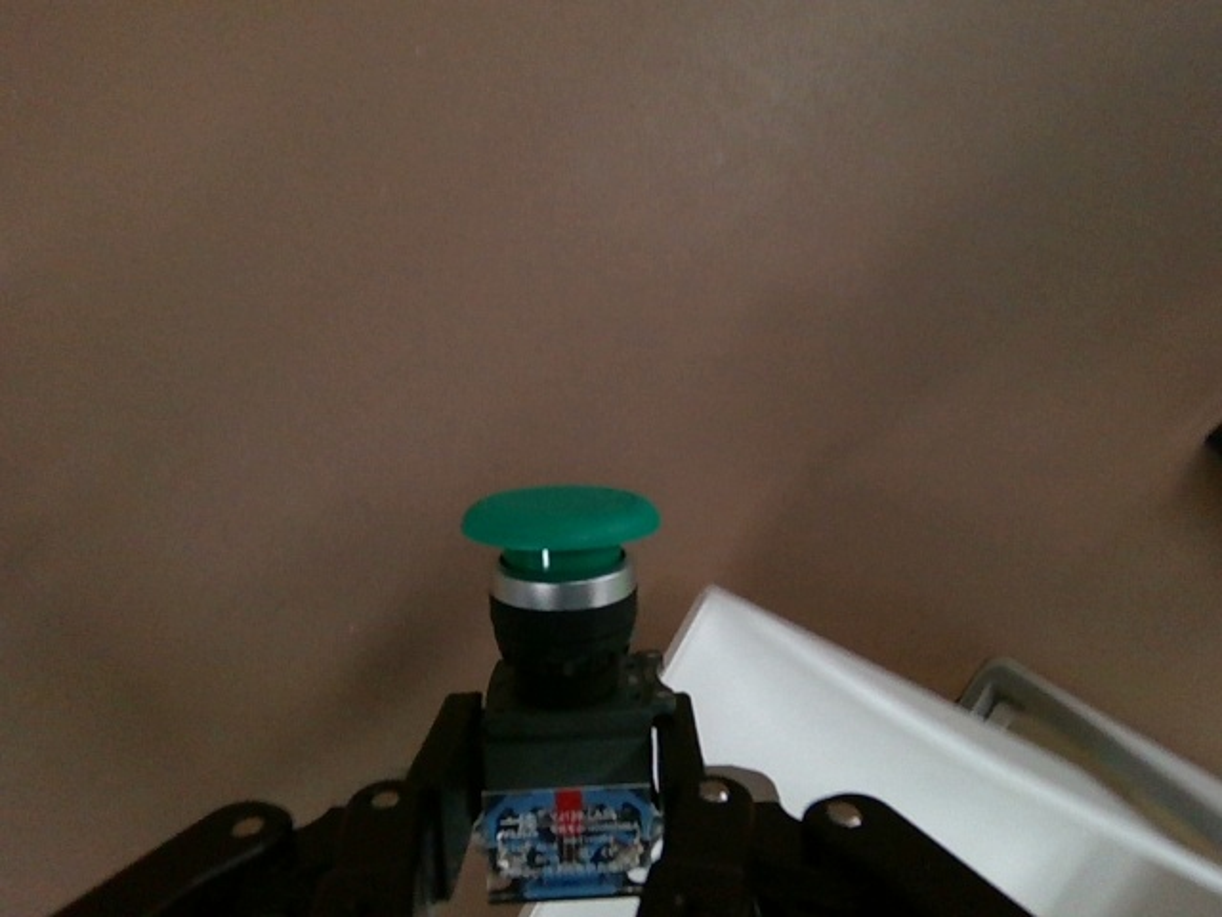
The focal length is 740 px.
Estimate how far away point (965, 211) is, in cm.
31.7
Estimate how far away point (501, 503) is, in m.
0.150
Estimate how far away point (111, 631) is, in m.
0.333
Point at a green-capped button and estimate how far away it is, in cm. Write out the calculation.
Location: (554, 533)
Endpoints: (463, 533), (652, 533)
Apparent size = 652 - 463 = 189 px
Real size ≈ 3.6 cm
Depth = focal length · real size / apparent size = 740 · 3.6 / 189 = 14.1 cm
